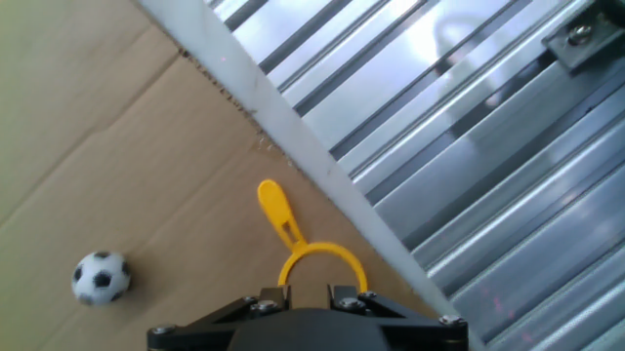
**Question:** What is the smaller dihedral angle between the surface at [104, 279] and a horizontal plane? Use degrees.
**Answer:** 29

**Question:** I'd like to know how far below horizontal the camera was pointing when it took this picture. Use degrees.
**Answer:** 84

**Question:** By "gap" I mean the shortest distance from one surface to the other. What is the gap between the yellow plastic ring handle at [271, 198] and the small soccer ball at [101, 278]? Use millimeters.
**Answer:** 94

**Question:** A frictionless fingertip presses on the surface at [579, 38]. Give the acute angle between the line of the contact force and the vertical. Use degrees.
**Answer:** 21

